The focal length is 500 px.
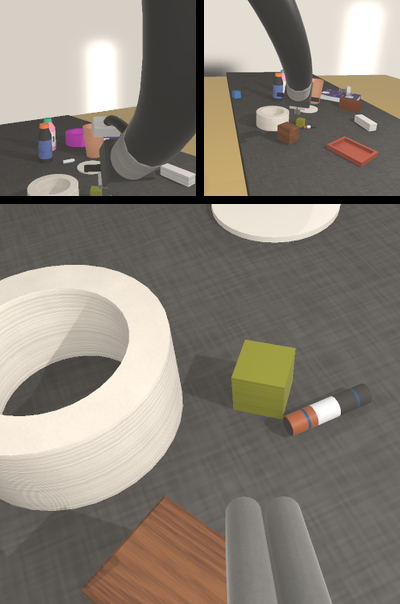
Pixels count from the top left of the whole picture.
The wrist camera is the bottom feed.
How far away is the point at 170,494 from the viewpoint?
0.227 m

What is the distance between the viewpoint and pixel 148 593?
0.154m

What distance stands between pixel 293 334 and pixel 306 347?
1.2cm

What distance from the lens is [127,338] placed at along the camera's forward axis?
0.818 ft

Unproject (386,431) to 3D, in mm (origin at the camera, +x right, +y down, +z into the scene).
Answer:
(89, 14, 236)

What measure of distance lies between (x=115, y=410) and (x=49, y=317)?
0.089 metres

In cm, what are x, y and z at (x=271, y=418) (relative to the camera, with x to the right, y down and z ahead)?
(3.5, 0.7, 24.7)

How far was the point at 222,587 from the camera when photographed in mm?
153

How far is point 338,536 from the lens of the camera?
0.681 feet

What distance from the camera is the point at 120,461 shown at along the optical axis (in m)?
0.214

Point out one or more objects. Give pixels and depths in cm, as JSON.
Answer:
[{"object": "coaster", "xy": [274, 216], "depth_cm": 34.2}, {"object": "cube", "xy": [263, 379], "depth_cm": 23.0}, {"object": "battery", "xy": [327, 409], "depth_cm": 23.5}, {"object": "block", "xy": [163, 567], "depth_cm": 15.8}]

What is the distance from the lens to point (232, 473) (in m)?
0.230

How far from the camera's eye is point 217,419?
24.9cm
